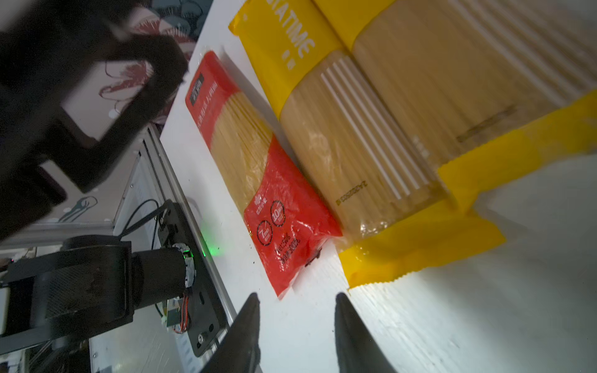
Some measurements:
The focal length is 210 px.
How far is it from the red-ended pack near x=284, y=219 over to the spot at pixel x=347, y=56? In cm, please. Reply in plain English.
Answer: Straight-line distance, the red-ended pack near x=284, y=219 to the spot at pixel x=347, y=56: 12.9 cm.
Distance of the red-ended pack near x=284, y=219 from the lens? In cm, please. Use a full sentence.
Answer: The range from the camera to the red-ended pack near x=284, y=219 is 17.1 cm.
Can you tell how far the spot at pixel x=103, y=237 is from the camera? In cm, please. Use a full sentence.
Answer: The distance from the camera to the spot at pixel x=103, y=237 is 22.9 cm.
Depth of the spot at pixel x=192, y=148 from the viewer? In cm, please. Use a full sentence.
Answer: The scene depth at the spot at pixel x=192, y=148 is 33.5 cm.
